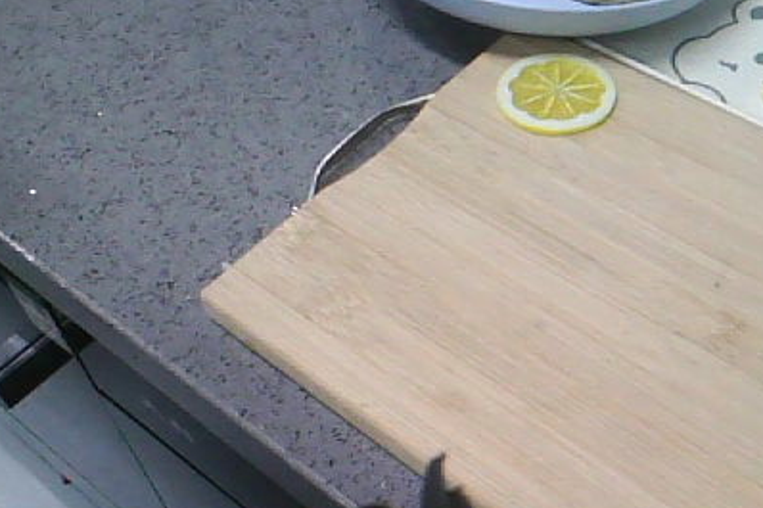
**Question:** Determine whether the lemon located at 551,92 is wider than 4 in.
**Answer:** No.

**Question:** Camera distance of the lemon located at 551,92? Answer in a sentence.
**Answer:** The lemon located at 551,92 lies at roughly 18.4 in from the camera.

